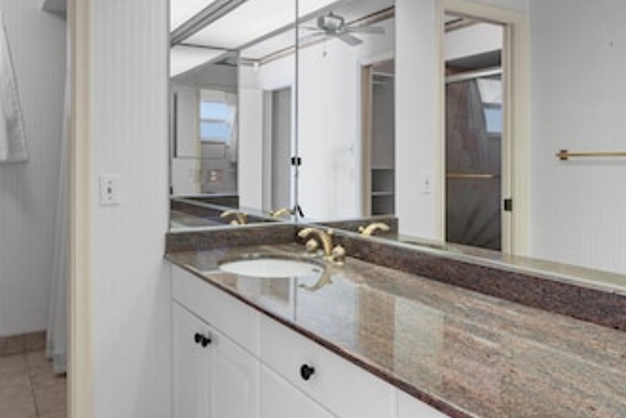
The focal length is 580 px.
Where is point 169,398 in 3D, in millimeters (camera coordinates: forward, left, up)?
(2438, 564, -736)

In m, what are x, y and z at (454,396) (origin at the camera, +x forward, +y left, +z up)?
(0.97, -0.23, -0.30)

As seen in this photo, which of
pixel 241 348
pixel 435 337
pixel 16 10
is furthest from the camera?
pixel 16 10

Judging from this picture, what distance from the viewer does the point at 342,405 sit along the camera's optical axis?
126 centimetres

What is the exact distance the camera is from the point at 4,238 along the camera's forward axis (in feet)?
11.5

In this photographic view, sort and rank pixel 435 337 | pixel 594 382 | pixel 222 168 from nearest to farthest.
1. pixel 594 382
2. pixel 435 337
3. pixel 222 168

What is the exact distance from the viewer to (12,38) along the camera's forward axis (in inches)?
134

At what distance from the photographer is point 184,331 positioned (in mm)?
2260

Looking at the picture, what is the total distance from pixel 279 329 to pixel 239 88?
4.33ft

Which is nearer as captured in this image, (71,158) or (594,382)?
(594,382)

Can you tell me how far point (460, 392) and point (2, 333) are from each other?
3287 mm

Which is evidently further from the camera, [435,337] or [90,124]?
[90,124]

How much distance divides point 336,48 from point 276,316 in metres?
1.21

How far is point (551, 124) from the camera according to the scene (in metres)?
1.24

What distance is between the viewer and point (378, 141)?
6.44 feet

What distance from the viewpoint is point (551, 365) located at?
42.9 inches

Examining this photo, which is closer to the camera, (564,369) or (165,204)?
(564,369)

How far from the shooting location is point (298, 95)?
245 cm

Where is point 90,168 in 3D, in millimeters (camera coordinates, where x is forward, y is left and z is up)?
(2189, 826, 160)

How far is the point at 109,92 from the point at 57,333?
166cm

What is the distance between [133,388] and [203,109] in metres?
1.13

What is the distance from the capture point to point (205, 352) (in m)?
2.03

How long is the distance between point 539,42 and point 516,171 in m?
0.30
